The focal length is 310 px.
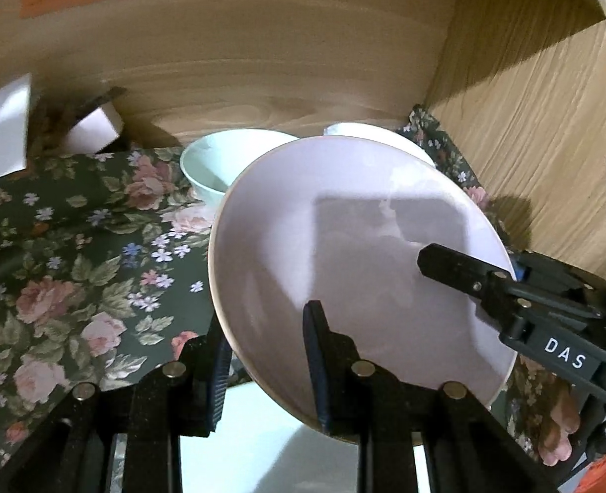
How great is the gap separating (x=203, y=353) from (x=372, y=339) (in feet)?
0.324

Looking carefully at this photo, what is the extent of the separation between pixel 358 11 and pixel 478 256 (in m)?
0.299

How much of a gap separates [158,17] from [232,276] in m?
0.263

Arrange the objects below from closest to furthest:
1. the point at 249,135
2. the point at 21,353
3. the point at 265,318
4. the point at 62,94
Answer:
1. the point at 265,318
2. the point at 21,353
3. the point at 62,94
4. the point at 249,135

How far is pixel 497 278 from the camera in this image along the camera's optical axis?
0.124 m

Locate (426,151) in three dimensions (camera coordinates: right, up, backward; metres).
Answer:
(0.201, 0.149, -0.445)

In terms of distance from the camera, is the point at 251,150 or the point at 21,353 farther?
the point at 251,150

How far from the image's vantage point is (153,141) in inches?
11.95

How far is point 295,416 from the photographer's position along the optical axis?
8.9 centimetres

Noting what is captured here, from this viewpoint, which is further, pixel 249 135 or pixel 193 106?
pixel 249 135

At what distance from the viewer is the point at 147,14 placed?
194 mm

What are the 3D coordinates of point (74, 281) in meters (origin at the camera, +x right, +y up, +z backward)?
(-0.191, -0.033, -0.203)

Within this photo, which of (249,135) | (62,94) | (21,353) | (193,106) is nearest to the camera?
(21,353)

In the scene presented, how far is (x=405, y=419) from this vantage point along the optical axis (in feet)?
0.200

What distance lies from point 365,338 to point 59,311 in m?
0.230

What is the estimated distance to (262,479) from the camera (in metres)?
0.150

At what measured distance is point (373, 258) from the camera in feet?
0.590

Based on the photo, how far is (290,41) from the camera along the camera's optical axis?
0.917ft

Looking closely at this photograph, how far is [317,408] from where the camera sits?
81 mm

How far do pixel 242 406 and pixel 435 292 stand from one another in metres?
0.134

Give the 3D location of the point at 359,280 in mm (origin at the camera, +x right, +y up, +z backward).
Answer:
(33, -20, -173)
